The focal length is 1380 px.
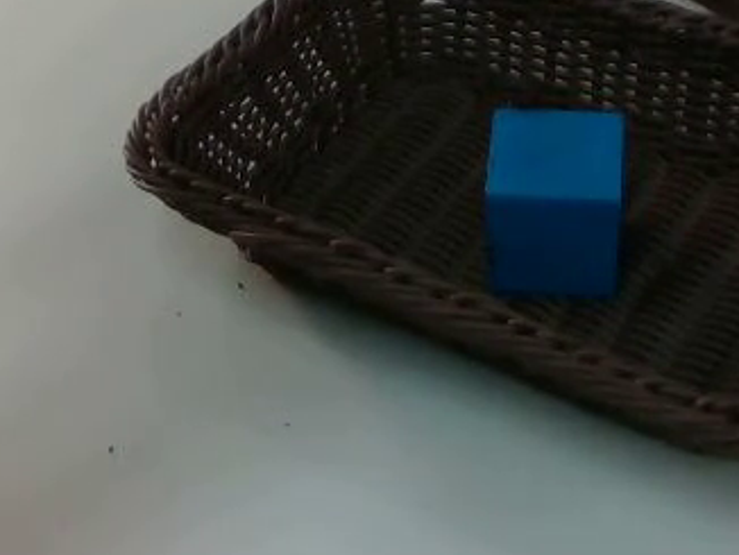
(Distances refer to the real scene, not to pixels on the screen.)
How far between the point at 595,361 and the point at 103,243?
24.1 cm

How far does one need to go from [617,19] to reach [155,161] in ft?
0.650

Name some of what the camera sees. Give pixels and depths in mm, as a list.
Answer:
- blue cube (556, 202): 491 mm

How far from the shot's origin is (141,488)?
49.3 cm

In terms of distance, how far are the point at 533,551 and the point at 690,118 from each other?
206 millimetres

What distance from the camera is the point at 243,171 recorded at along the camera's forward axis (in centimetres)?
57.4

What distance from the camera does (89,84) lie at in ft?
2.200

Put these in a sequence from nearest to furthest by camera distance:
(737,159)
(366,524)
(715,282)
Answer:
(366,524) → (715,282) → (737,159)

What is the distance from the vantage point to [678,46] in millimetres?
560

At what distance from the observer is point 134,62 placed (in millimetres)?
681

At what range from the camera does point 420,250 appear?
55.0cm

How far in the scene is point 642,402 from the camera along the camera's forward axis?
42.8cm

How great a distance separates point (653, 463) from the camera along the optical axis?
480mm

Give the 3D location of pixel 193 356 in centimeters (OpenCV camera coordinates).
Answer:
(-6.8, 3.1, 53.7)

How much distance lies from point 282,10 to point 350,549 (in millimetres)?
240

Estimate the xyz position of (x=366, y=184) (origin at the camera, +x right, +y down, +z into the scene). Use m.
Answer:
(-0.001, -0.039, 0.582)

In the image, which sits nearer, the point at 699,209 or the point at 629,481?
the point at 629,481
